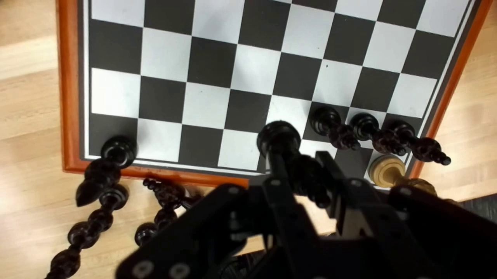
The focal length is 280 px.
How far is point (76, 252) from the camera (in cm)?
28.8
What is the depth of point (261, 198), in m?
0.123
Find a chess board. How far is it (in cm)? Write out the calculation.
Location: (205, 101)
Endpoints: (79, 89), (445, 89)
Size in pixels = 445 − 79 = 366 px
Actual size ≈ 34.5 cm
Depth = focal length × actual size / size in pixels = 280 × 34.5 / 366 = 26.4 cm
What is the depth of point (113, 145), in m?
0.261
